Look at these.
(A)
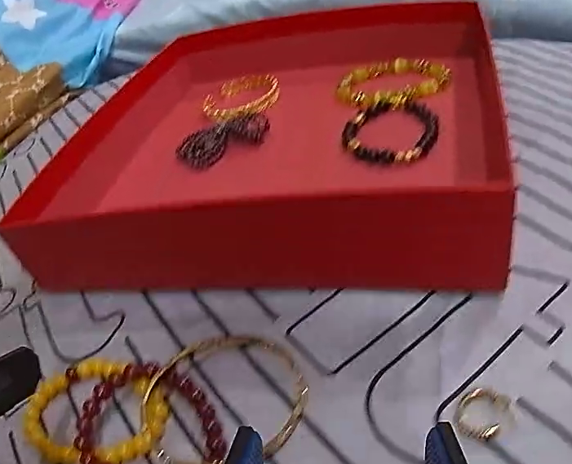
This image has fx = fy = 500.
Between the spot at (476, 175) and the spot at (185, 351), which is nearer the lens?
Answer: the spot at (185, 351)
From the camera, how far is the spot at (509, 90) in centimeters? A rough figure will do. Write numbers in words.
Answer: thirty centimetres
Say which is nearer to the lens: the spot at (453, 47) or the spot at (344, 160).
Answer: the spot at (344, 160)
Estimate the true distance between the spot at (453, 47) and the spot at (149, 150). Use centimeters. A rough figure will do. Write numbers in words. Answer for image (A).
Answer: twenty-three centimetres
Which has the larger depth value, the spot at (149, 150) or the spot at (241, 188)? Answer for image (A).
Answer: the spot at (149, 150)
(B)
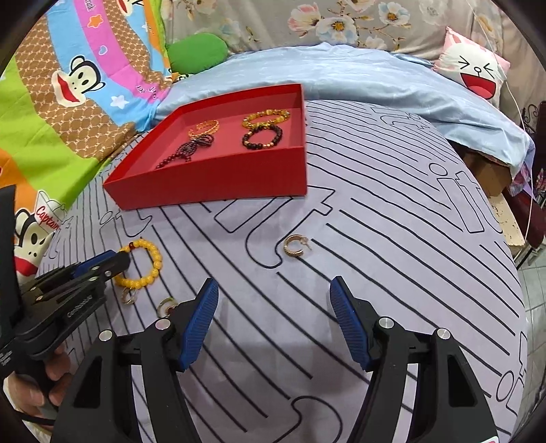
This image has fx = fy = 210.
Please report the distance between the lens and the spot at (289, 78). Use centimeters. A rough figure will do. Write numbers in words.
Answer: thirty-nine centimetres
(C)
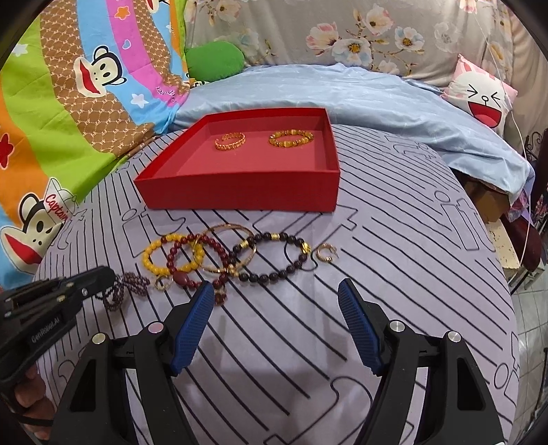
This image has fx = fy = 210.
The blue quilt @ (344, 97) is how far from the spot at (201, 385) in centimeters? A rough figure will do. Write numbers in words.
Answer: sixty-two centimetres
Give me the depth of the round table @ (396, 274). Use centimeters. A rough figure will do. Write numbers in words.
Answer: sixteen centimetres
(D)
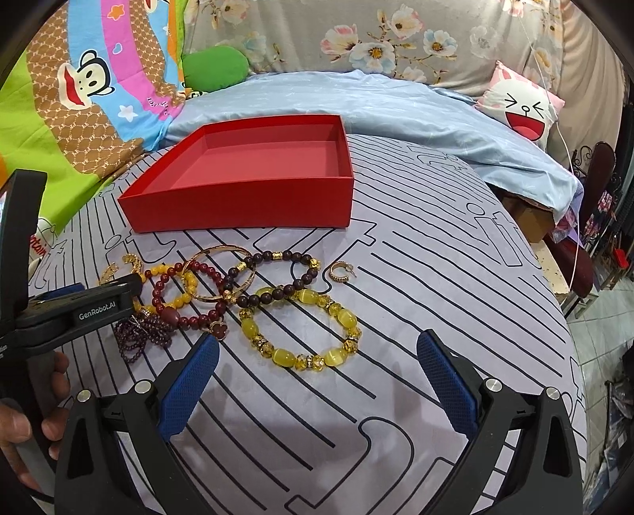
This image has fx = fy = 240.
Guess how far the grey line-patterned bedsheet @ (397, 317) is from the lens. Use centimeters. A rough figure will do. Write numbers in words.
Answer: sixteen centimetres
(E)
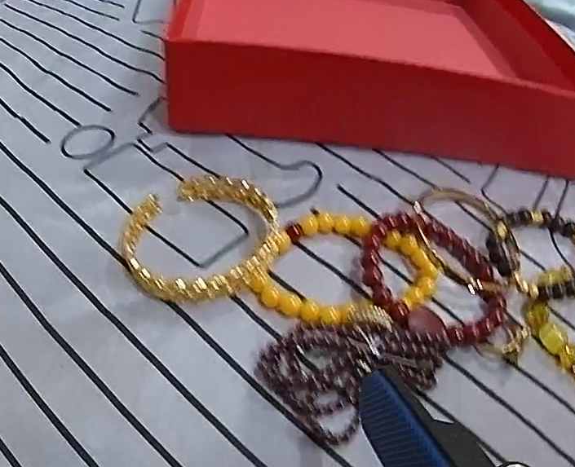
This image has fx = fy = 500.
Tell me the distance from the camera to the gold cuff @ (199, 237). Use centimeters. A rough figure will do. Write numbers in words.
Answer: nineteen centimetres
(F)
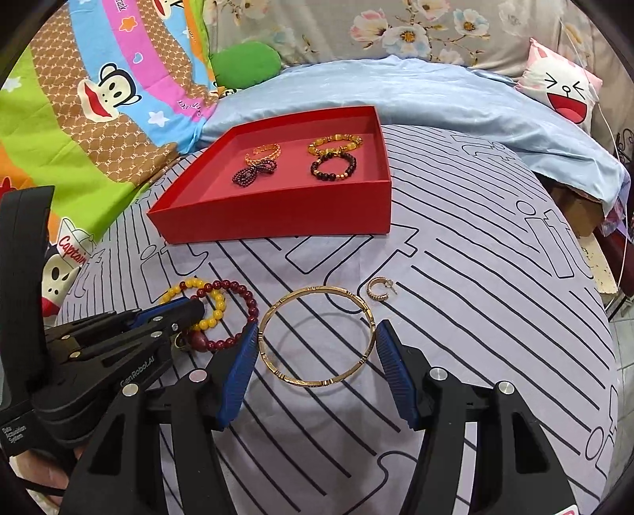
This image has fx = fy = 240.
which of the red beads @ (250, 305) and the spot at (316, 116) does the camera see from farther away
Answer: the spot at (316, 116)
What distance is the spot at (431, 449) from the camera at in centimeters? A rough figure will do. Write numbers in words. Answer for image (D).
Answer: ten centimetres
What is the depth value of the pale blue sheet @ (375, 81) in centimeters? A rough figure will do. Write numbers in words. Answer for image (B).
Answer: thirty-five centimetres
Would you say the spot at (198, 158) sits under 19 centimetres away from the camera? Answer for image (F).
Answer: nope
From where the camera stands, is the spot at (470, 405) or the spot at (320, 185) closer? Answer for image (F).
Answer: the spot at (470, 405)
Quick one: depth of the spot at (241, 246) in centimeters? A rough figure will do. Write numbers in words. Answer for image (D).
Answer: twenty-one centimetres
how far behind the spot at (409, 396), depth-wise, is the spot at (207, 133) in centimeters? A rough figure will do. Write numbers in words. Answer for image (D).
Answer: twenty-three centimetres
